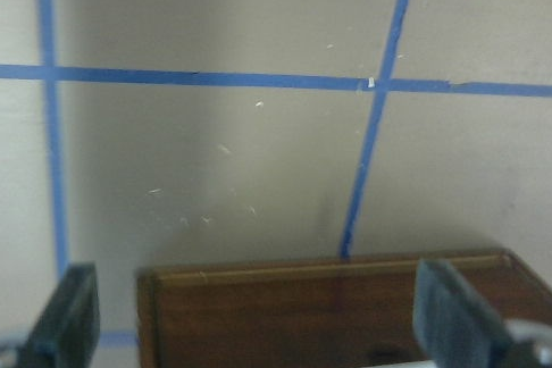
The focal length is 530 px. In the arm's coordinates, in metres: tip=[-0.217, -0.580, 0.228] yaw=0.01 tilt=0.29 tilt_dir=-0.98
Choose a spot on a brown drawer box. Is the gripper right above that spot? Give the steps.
Brown drawer box: at (301, 312)
Where the gripper would land: (185, 53)
Gap right in the image: about 0.073 m
Gap up in the image: about -0.191 m
Image right, in the arm's axes = (cos(yaw), sin(yaw)) = (cos(0.01), sin(0.01)) = (1.000, 0.010)
Image up, in the arm's axes = (-sin(yaw), cos(yaw)) = (-0.010, 1.000)
Move = gap right * image right + gap up * image up = 0.073 * (1.000, 0.010) + (-0.191) * (-0.010, 1.000) = (0.075, -0.190) m
Goal = tip + move = (-0.217, -0.580) + (0.075, -0.190) = (-0.142, -0.770) m
Length of the move = sqrt(0.075^2 + (-0.190)^2) = 0.204 m
Lined up (within 0.02 m)? 0.204 >= 0.02, so no
